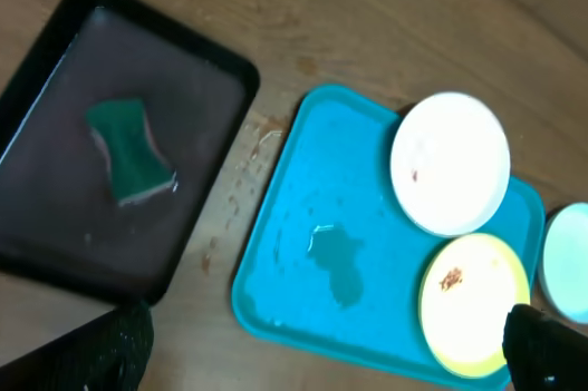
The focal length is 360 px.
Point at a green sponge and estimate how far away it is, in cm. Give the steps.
Location: (142, 175)
Endpoints: (106, 101), (149, 195)
Apparent size = √((149 - 106)² + (195 - 101)²) = 103 px
Actual size ≈ 9.6 cm
Depth = focal length × actual size / apparent size = 360 × 9.6 / 103 = 33.6 cm
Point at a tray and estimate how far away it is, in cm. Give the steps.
Location: (55, 234)
Endpoints: (40, 279), (160, 15)
Apparent size = √((160 - 40)² + (279 - 15)²) = 290 px
Actual size ≈ 27.9 cm
Depth = focal length × actual size / apparent size = 360 × 27.9 / 290 = 34.6 cm
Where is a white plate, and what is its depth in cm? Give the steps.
Location: (450, 150)
Endpoints: (450, 93), (450, 235)
Apparent size = 235 - 93 = 142 px
Actual size ≈ 18.9 cm
Depth = focal length × actual size / apparent size = 360 × 18.9 / 142 = 47.9 cm
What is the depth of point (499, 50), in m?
0.561
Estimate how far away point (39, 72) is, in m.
0.328
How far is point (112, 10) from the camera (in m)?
0.360
